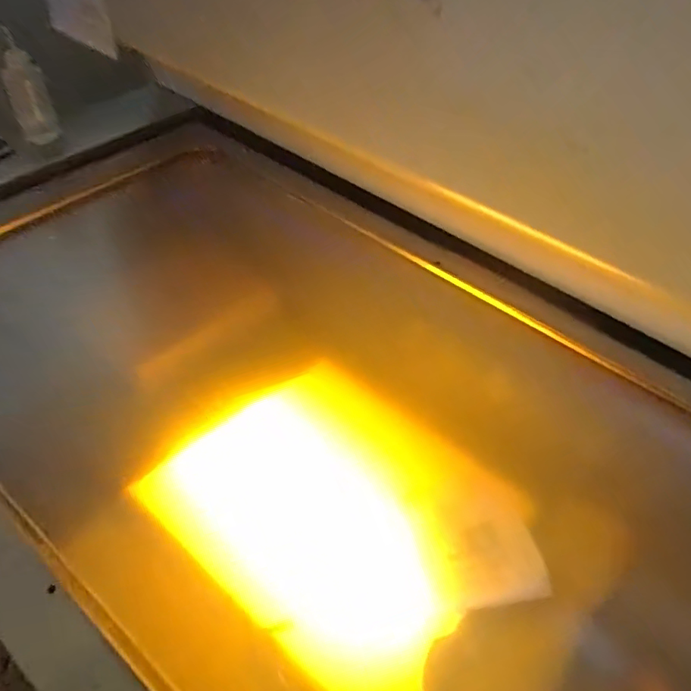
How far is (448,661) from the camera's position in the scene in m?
0.833

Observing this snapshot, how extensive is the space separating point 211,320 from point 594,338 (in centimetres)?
83.4

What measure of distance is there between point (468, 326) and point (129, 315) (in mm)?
792

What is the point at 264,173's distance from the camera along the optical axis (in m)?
1.162

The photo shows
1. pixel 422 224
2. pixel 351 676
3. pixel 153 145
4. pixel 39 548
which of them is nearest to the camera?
pixel 39 548

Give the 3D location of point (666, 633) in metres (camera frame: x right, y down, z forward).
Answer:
(0.502, 0.450, 0.903)

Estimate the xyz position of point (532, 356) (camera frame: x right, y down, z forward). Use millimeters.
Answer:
(344, 20, 1053)

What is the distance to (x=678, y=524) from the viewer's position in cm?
93.4

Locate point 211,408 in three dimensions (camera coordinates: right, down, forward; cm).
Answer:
(-32.4, 15.0, 137.1)

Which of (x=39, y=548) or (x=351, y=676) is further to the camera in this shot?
(x=351, y=676)

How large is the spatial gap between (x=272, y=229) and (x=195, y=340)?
369 millimetres

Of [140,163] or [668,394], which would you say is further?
[140,163]

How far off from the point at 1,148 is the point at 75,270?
0.288 m

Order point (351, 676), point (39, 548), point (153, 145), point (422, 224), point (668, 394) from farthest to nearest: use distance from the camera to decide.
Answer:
point (153, 145)
point (422, 224)
point (668, 394)
point (351, 676)
point (39, 548)

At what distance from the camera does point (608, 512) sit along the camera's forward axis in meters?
1.002

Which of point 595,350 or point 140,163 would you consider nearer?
point 595,350

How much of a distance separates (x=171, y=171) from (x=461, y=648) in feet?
3.287

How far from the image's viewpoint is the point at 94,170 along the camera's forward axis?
113.6 cm

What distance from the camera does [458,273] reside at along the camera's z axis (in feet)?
3.422

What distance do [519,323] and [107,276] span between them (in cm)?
92.6

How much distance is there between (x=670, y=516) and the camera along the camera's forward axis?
3.090ft

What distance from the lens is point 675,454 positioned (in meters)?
0.943

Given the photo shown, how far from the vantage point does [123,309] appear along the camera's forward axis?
1.343 m
